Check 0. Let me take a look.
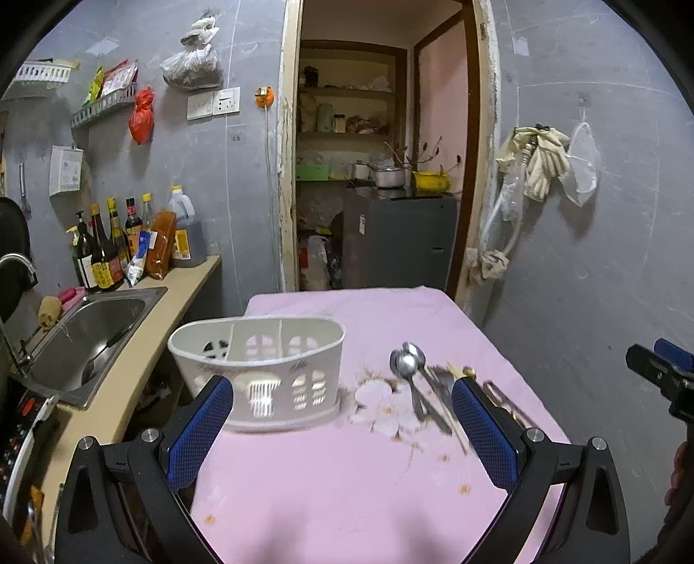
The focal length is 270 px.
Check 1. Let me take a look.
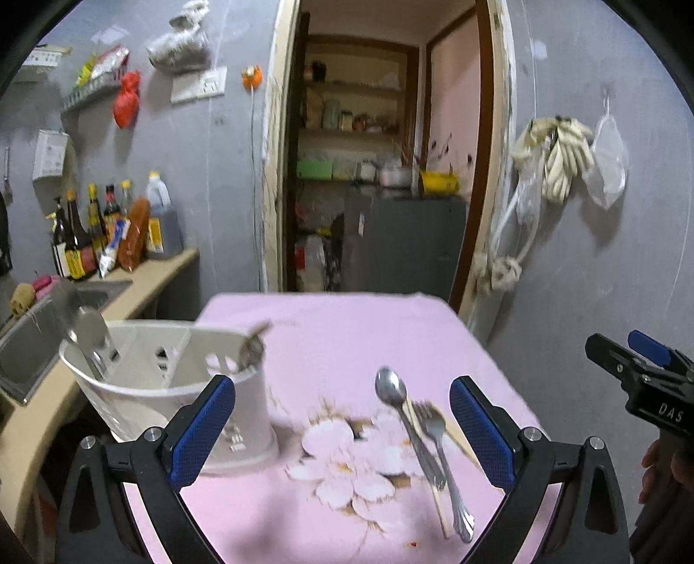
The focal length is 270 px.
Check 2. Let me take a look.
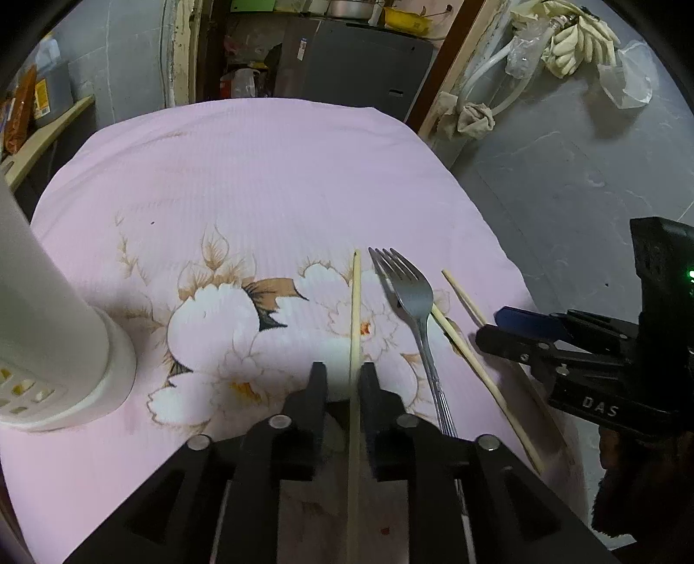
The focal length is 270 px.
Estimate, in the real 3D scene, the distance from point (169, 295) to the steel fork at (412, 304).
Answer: 0.139 metres
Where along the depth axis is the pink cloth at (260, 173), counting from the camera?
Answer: 0.189 metres
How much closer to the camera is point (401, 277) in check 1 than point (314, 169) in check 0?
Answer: 0.513 metres
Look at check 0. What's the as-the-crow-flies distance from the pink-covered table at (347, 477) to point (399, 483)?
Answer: 0.058 metres
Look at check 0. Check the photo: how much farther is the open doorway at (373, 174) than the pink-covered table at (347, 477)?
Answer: 1.214 metres
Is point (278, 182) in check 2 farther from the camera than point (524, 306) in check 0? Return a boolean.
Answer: false
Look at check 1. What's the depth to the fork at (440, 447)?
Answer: 0.235 metres
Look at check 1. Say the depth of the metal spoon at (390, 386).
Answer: 0.301 metres
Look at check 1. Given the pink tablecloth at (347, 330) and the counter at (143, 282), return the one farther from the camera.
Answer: the counter
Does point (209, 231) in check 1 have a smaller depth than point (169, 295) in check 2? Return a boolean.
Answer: false
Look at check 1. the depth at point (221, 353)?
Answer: 0.199 metres
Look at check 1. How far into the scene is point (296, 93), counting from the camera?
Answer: 1.187 metres
